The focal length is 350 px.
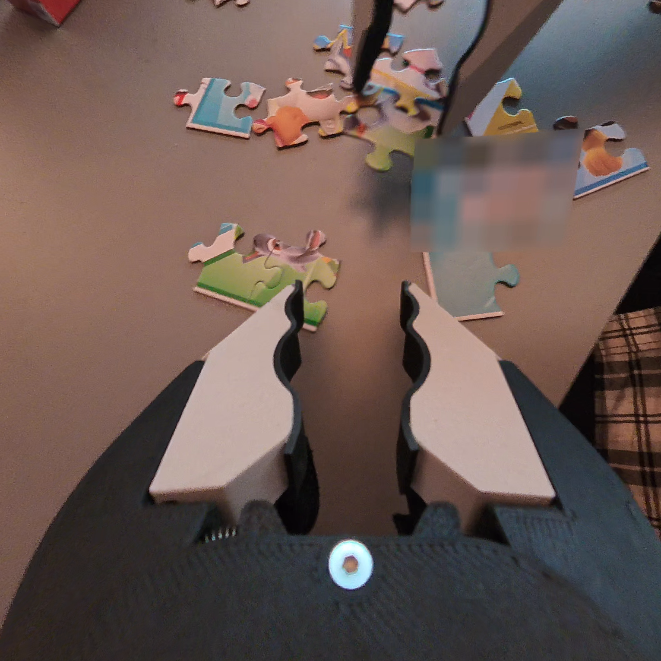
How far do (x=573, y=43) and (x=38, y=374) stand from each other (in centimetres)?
33.3

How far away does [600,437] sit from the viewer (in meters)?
0.260

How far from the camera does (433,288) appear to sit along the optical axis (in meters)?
0.167

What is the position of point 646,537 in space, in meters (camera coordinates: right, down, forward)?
(0.051, 0.033, 0.053)

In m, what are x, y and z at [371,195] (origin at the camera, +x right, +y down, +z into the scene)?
(0.022, -0.071, 0.180)

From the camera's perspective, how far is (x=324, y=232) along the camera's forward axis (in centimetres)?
18.0

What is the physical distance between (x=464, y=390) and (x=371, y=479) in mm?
91

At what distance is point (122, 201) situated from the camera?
0.643ft

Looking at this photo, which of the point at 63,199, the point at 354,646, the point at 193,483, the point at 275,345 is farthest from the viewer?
the point at 63,199

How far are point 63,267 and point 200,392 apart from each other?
0.160 m

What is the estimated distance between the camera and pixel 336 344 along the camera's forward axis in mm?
168

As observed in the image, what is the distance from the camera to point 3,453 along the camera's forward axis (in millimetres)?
177

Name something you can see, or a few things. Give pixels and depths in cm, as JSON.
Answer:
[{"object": "table", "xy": [51, 222], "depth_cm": 19.8}]

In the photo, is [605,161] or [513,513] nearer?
[513,513]

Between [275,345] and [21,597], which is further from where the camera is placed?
[275,345]

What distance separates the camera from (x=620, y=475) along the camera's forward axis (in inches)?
9.83

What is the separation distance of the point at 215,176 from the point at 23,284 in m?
0.114

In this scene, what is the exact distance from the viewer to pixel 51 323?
0.187 metres
